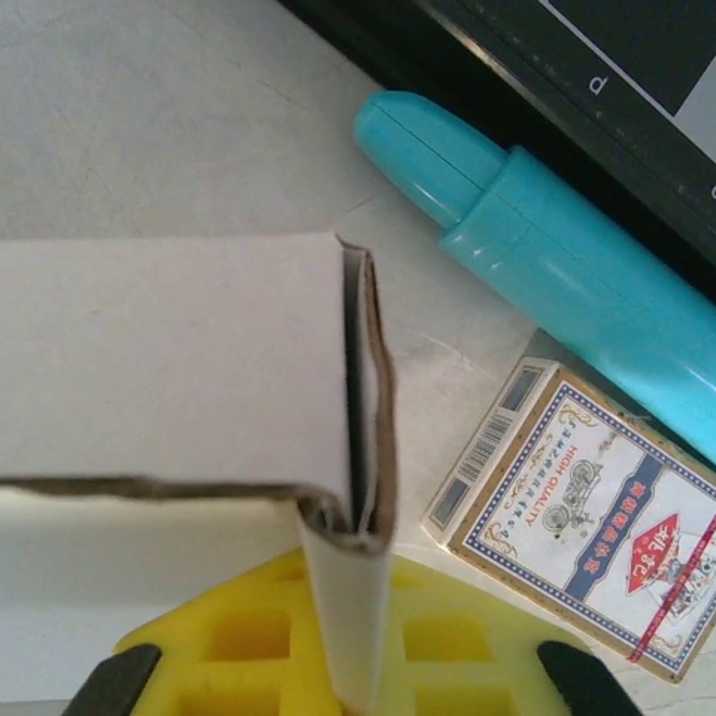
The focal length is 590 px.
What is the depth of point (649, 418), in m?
0.166
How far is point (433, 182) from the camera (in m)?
0.144
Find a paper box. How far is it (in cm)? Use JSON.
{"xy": [569, 500], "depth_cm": 16.1}
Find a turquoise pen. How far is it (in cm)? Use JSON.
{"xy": [518, 227], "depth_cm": 14.2}
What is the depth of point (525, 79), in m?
0.127
